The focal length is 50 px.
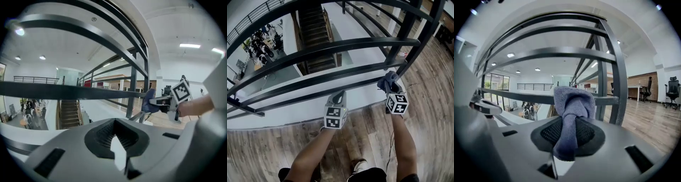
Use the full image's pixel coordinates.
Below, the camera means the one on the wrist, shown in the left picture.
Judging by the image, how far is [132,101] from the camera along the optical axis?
586 mm

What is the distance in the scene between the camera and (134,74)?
1.871 ft

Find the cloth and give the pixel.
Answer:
(147, 98)

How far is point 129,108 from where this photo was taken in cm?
61.1
